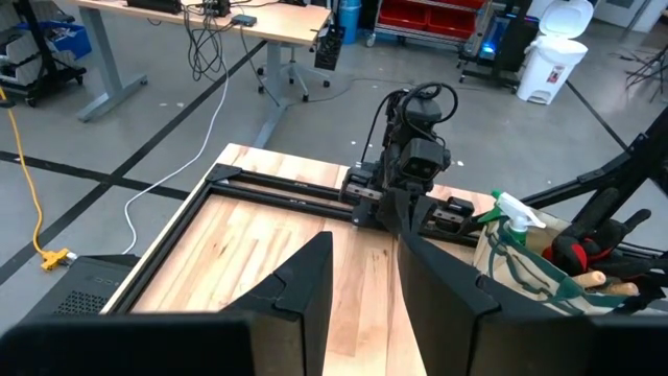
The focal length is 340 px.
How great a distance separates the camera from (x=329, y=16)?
2.138 metres

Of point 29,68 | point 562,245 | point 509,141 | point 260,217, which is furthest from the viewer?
point 509,141

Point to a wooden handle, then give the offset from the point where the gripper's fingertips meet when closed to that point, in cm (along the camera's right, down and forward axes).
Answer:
(603, 279), offset (33.3, 9.4, 32.0)

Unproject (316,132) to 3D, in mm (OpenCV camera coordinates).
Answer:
(-151, -442, 2539)

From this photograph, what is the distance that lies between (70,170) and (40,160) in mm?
213

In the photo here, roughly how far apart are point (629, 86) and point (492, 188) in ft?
11.334

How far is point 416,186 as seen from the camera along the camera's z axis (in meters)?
0.455

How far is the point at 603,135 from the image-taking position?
3.143m

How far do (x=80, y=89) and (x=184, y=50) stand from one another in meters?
1.078

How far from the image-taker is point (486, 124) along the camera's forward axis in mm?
2985

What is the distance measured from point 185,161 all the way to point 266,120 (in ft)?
2.340

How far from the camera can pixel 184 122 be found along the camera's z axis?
240.8 centimetres

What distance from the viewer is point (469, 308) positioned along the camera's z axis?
0.061 metres

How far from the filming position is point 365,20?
4.029 meters

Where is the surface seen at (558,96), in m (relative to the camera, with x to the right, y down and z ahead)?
(2.466, -1.049, 3.717)

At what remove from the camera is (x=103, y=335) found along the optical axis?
36mm

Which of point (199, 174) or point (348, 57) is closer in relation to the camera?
point (199, 174)

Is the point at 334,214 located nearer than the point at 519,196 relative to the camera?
Yes
